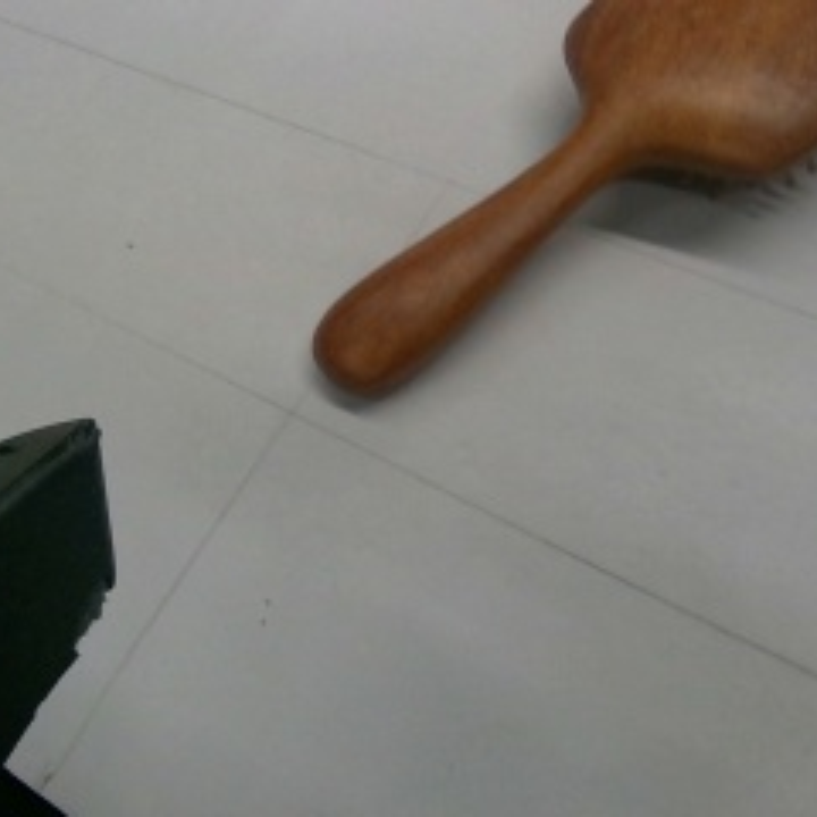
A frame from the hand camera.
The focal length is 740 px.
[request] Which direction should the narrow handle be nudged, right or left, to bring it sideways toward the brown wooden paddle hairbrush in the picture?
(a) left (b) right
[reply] (b) right
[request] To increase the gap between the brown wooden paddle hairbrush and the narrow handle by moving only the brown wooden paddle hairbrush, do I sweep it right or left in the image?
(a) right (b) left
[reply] (a) right
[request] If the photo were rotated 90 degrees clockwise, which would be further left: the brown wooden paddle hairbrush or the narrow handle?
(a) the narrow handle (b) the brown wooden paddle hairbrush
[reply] (a) the narrow handle
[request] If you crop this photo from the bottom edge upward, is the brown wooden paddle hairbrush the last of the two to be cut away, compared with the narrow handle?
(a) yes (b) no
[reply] (a) yes
